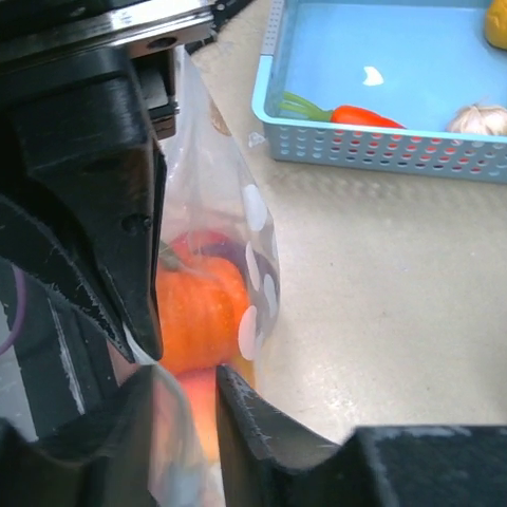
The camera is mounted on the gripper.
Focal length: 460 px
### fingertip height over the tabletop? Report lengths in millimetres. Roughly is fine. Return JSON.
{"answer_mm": 267}

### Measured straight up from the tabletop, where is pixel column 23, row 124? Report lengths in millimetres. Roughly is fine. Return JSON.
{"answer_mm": 349}

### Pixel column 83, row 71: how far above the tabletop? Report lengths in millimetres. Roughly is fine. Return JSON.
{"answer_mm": 352}

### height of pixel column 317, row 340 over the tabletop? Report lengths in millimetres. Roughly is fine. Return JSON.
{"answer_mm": 0}

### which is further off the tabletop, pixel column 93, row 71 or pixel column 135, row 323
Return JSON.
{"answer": "pixel column 93, row 71"}

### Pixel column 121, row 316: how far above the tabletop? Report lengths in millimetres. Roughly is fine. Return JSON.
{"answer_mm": 270}

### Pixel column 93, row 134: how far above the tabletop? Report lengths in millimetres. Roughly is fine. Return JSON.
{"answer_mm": 346}

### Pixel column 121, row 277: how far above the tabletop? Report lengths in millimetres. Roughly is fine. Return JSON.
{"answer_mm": 288}

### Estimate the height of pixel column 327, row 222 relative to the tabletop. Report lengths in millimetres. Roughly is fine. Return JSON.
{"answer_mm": 0}

